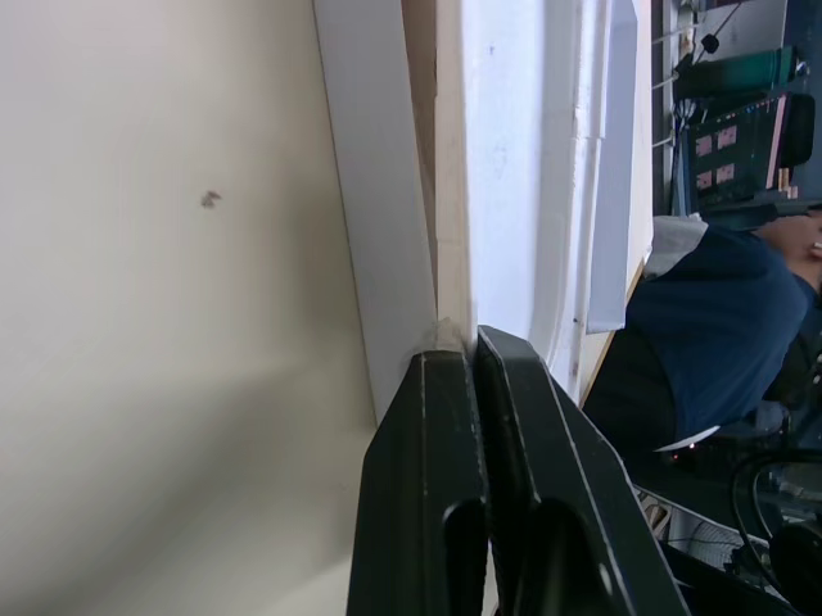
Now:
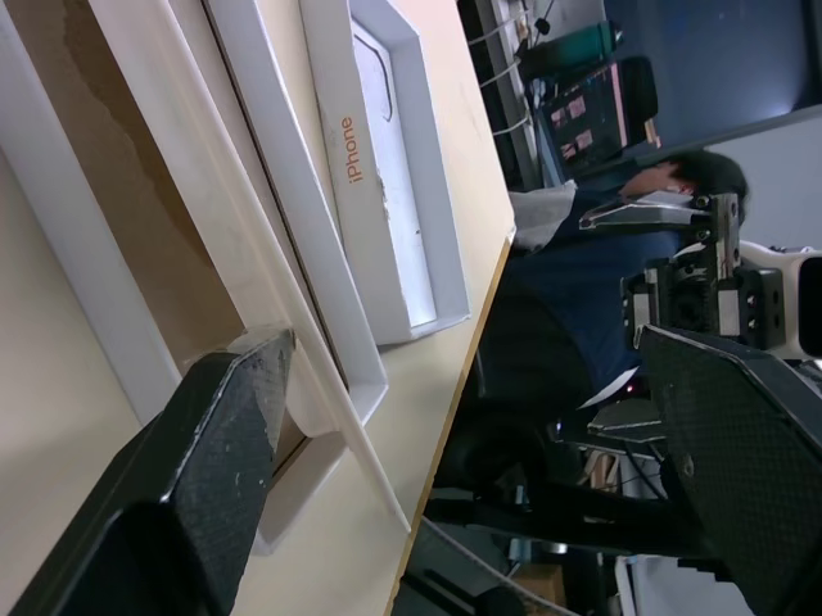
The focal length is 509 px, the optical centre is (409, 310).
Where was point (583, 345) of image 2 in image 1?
[679, 388]
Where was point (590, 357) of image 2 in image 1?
[683, 402]
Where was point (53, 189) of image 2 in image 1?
[344, 94]
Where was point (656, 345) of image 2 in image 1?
on the gripper
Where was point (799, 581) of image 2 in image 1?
on the gripper
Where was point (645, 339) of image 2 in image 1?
on the gripper
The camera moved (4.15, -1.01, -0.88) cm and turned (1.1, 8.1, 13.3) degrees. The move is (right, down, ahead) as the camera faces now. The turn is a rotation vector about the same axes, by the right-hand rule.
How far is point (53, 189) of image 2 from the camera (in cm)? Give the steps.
In image 1: (344, 94)
Lens distortion: small
With the camera's turn undone = (344, 94) rotated by (-1.1, -8.1, -13.3) degrees = (222, 128)
Parallax in x = 222 − 53 = 169 px
Pixels from centre = 222 − 409 = -187 px
Depth = (focal length × move right − pixels from centre × move ahead) ÷ parallax = (509 × 4.15 − (-187) × (-0.88)) ÷ 169 = (2112.35 − 164.56) ÷ 169 = 1947.79 ÷ 169 = 11.5 cm
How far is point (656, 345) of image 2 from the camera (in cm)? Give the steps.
In image 1: it moves with the camera, so can't triangulate
Depth by eye ≈ 9.7 cm
